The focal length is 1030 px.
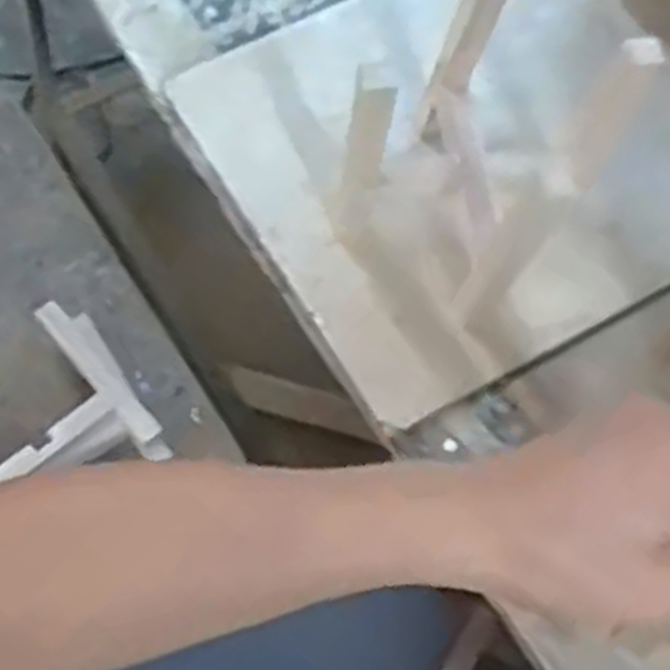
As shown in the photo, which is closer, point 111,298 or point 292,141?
point 292,141

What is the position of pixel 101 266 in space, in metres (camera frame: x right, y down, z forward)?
(-0.217, -0.064, 0.942)

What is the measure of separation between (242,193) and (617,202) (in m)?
0.261

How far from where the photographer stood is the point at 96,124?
1.480 meters

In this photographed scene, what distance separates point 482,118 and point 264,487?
385 millimetres

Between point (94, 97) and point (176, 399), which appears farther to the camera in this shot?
point (94, 97)

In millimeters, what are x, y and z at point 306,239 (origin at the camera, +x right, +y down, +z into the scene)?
(-20, -63, 687)

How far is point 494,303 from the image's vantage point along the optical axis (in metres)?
0.628

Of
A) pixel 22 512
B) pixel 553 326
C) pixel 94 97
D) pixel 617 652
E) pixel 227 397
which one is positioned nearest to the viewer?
pixel 22 512

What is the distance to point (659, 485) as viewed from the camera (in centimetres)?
39.5

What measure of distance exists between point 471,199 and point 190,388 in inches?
13.63

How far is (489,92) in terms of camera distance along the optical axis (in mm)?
728

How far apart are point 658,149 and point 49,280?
0.527 metres

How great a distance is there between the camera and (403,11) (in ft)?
2.519

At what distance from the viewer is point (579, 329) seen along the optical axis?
2.194 ft

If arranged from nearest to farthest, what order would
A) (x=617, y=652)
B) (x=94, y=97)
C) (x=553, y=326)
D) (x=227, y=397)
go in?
(x=617, y=652) → (x=553, y=326) → (x=227, y=397) → (x=94, y=97)

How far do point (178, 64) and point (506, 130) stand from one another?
9.54 inches

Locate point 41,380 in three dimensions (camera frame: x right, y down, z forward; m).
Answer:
(-0.276, 0.042, 0.942)

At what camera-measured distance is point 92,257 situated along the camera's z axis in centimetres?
94.1

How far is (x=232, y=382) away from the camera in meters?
1.272

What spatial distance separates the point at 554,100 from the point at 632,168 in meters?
0.072

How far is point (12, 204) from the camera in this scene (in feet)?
3.135
